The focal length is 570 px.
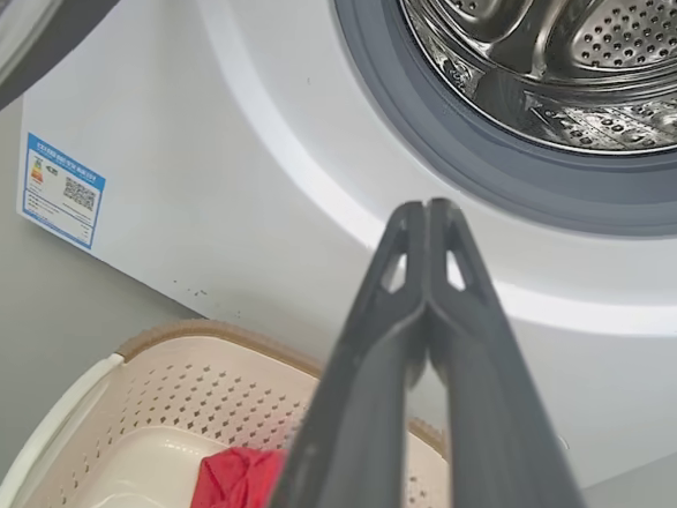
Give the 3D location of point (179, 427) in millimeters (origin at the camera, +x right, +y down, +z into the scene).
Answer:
(-130, 143, 523)

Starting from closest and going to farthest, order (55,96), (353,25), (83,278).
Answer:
(353,25) → (55,96) → (83,278)

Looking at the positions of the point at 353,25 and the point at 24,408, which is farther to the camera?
the point at 24,408

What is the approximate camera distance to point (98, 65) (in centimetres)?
40.0

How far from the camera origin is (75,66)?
0.408 metres

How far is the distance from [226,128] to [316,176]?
0.069m

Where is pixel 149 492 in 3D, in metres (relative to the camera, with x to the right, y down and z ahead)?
(-0.148, 0.188, 0.507)

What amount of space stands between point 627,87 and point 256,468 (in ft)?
1.916

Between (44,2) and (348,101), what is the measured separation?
229 millimetres

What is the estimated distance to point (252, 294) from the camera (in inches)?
20.59

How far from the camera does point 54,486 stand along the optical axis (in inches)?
16.70

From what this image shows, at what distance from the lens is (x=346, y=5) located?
1.062 feet

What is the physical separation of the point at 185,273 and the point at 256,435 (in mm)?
153

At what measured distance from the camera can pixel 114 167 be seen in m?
0.468

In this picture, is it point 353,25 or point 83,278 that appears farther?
point 83,278

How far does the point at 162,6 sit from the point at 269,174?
12.7cm

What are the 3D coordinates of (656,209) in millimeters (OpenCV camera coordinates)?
(205, -27, 340)

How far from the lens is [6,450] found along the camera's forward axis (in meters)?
0.486

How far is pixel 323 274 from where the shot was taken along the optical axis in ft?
1.533

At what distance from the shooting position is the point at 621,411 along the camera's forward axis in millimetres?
464

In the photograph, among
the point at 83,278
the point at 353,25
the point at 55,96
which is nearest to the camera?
the point at 353,25

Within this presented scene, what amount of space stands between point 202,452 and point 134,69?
32.3 cm
